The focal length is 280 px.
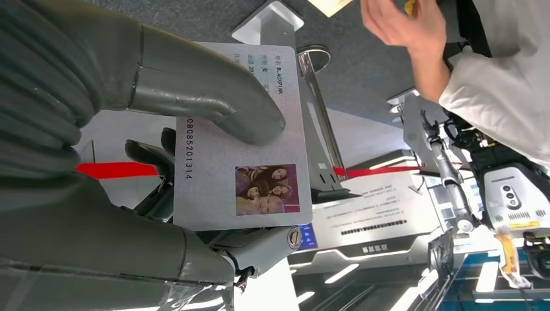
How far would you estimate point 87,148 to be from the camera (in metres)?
2.42

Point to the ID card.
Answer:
(259, 187)
